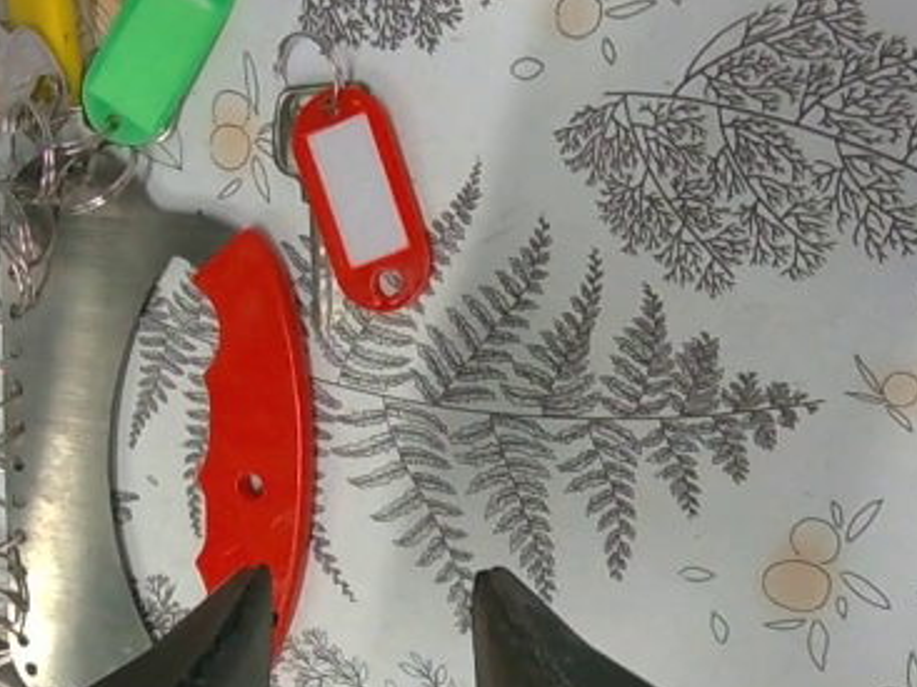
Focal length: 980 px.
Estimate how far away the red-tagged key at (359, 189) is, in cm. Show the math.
True size ≈ 4.8 cm
Opposite edges: (326, 90), (398, 305)
Size in the image = √((398 − 326)² + (305 − 90)²) = 227 px
Distance from the camera = focal length × true size ÷ size in the image = 980 × 4.8 ÷ 227 = 20.7 cm
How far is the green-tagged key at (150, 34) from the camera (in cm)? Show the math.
True size ≈ 2.3 cm
Opposite edges: (117, 17), (204, 62)
Size in the image = √((204 − 117)² + (62 − 17)²) = 98 px
Distance from the camera = focal length × true size ÷ size in the image = 980 × 2.3 ÷ 98 = 23.0 cm
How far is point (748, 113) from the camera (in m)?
0.184
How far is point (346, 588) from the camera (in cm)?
23.5
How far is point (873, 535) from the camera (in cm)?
19.1
